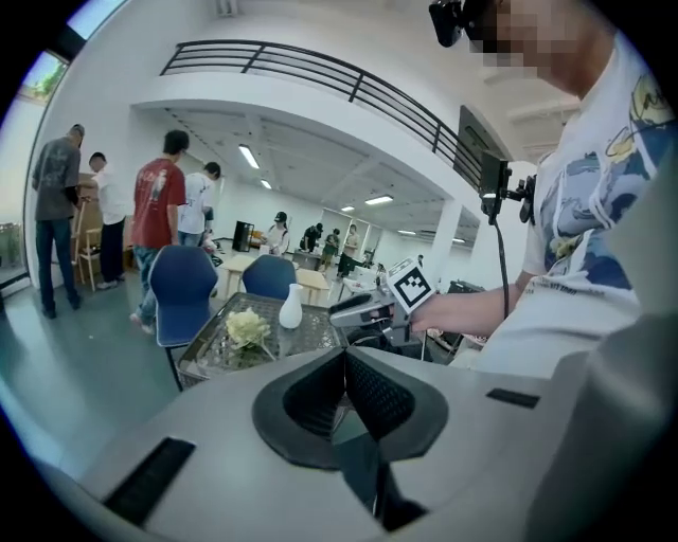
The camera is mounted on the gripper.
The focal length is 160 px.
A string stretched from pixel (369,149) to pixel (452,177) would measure 4.9 feet.
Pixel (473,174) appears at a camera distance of 8.1 feet.
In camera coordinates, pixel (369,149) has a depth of 6.0 feet.
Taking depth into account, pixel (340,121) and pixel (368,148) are 1.7 feet apart.
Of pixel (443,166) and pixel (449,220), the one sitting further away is pixel (449,220).
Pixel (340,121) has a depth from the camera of 4.9 feet.
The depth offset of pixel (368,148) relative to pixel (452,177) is -1.0 feet.
